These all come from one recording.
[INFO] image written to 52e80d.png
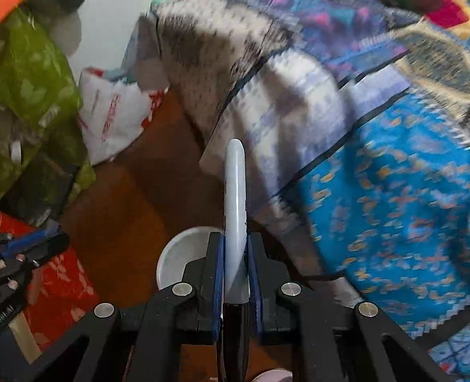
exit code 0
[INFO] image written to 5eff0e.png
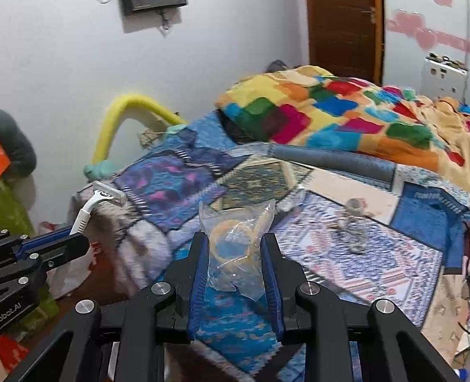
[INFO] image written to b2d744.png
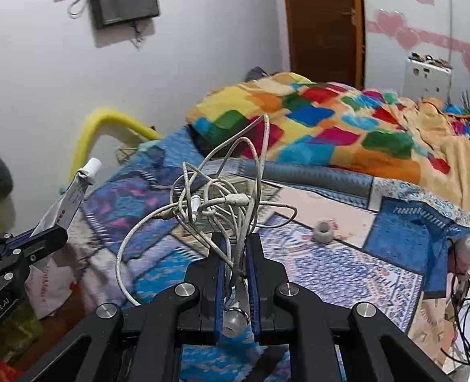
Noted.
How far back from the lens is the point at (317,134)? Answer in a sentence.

Relative to the camera, the point at (317,134) sits at a depth of 727 mm.

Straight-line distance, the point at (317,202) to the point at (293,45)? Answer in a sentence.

The point at (317,202) and the point at (293,45) are 2712 mm apart.

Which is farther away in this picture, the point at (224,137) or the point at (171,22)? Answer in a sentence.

Between the point at (224,137) and the point at (171,22), the one lying at greater depth is the point at (171,22).

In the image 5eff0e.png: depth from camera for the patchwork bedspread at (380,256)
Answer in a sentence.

From the lens, the patchwork bedspread at (380,256) is about 375 mm away.

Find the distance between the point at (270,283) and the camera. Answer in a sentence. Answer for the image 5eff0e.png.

The camera is separated from the point at (270,283) by 85 mm.

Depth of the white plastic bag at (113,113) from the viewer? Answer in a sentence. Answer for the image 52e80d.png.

The camera is separated from the white plastic bag at (113,113) by 705 mm.

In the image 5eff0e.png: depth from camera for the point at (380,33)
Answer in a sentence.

Measured from the camera, the point at (380,33) is 1525 mm away.

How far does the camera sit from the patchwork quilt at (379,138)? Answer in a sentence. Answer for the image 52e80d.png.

The range from the camera to the patchwork quilt at (379,138) is 208 mm.

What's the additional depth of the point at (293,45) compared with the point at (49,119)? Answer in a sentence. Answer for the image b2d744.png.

Depth-wise, the point at (293,45) exceeds the point at (49,119) by 1623 mm.

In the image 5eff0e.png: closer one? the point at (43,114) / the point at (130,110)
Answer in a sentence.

Checking the point at (43,114) against the point at (130,110), the one with less depth is the point at (43,114).

